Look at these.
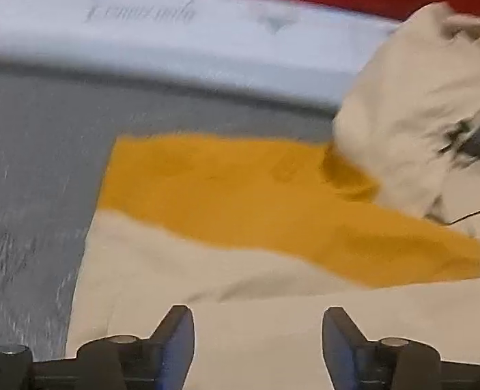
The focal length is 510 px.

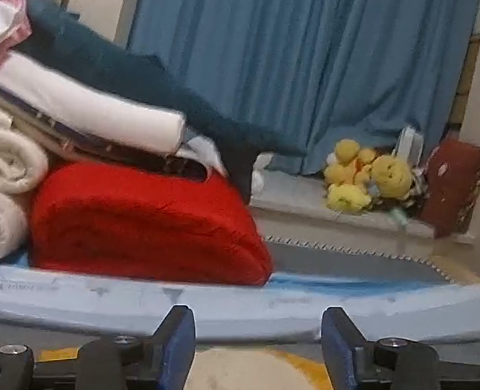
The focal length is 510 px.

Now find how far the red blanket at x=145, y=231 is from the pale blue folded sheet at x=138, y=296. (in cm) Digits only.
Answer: 15.0
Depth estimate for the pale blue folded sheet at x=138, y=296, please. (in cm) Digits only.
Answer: 107.6
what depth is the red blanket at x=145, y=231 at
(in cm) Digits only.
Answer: 113.3
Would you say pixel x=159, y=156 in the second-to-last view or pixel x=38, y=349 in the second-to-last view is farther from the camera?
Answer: pixel x=159, y=156 in the second-to-last view
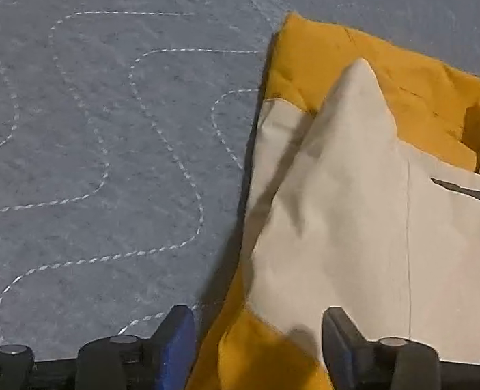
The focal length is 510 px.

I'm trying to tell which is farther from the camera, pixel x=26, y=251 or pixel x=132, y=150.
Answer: pixel x=132, y=150
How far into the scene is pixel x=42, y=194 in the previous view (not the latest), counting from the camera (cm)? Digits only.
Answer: 112.3
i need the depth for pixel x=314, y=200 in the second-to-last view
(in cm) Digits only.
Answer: 191.1
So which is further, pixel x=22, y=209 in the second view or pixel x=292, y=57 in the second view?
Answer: pixel x=292, y=57 in the second view
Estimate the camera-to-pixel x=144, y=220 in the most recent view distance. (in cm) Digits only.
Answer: 24.8
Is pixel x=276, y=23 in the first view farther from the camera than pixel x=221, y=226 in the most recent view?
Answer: yes
